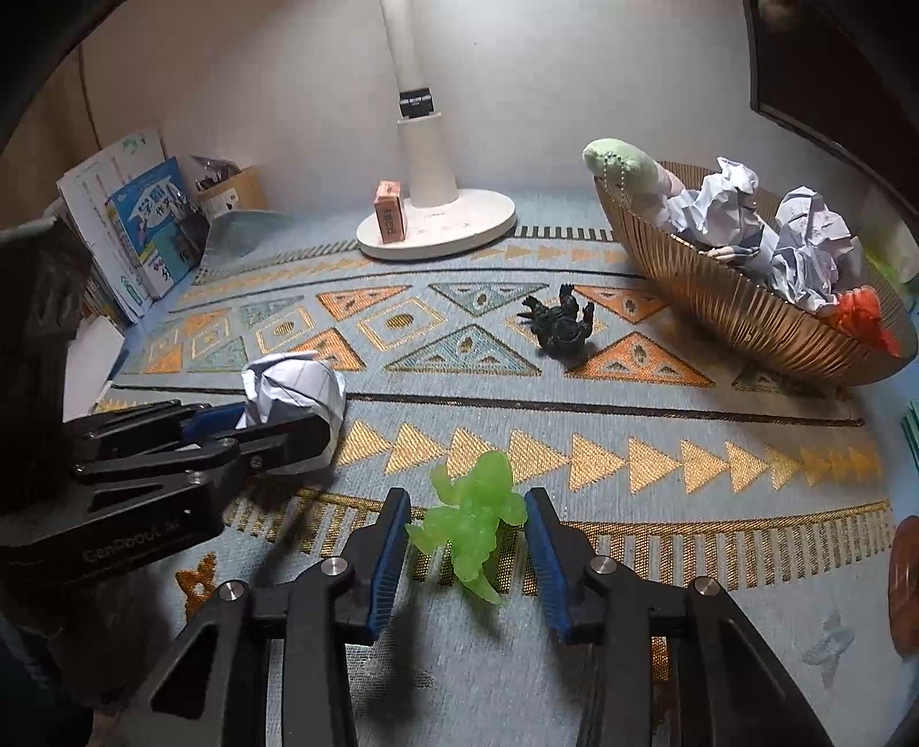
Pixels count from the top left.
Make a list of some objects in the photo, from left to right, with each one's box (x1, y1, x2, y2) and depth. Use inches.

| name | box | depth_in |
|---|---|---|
| cardboard box | [196, 166, 267, 223] | 13.3 |
| white desk lamp | [357, 0, 516, 260] | 11.6 |
| small orange box | [374, 180, 406, 244] | 9.7 |
| green toy figure | [406, 451, 527, 604] | 4.3 |
| black toy figure | [518, 284, 594, 356] | 7.1 |
| green plush toy | [583, 138, 685, 198] | 6.1 |

